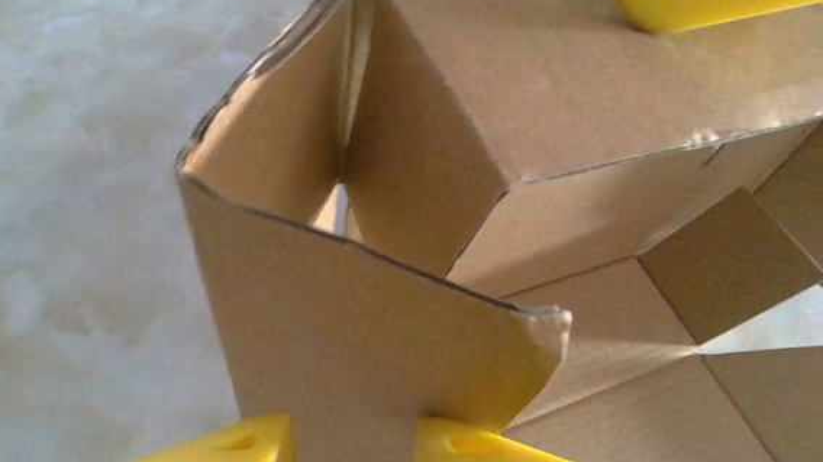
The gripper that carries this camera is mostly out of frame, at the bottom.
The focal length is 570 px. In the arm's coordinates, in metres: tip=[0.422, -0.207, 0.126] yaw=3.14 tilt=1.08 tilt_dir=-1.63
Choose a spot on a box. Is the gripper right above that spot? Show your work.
Box: pixel (528, 151)
Where the gripper would land: (349, 456)
Gap right in the image ≈ 0.020 m
Gap up in the image ≈ 0.028 m
Image right, in the arm's axes = (cos(yaw), sin(yaw)) = (cos(3.14), sin(3.14)) = (-1.000, 0.002)
Image up, in the arm's axes = (-sin(yaw), cos(yaw)) = (-0.002, -1.000)
Move = gap right × image right + gap up × image up = 0.020 × (-1.000, 0.002) + 0.028 × (-0.002, -1.000) = (-0.020, -0.028) m
Target = tip + move = (0.422, -0.207) + (-0.020, -0.028) = (0.402, -0.235) m
Length of the move = √((-0.020)² + (-0.028)²) = 0.034 m
Lined up (within 0.02 m)? 0.034 ≥ 0.02, so no
